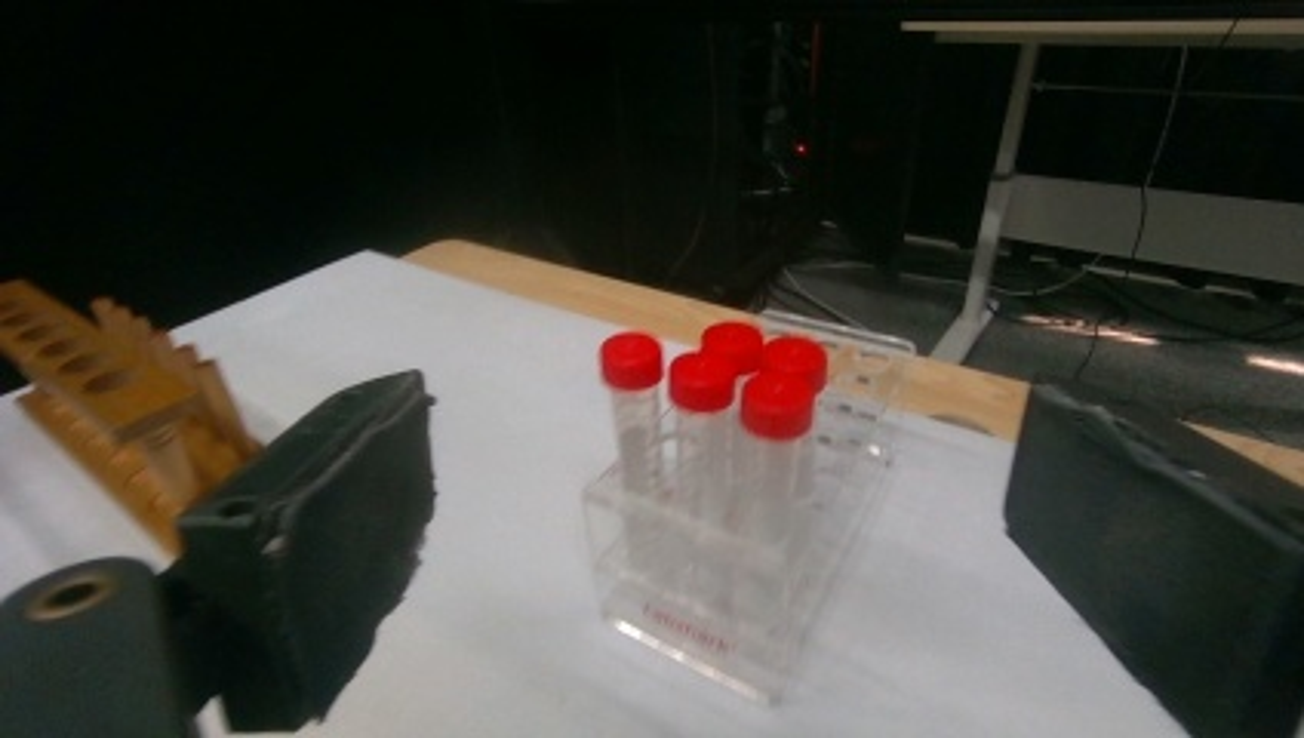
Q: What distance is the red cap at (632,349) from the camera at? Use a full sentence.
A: From where the picture was taken, the red cap at (632,349) is about 21.4 cm away.
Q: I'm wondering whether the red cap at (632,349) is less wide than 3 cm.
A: Yes.
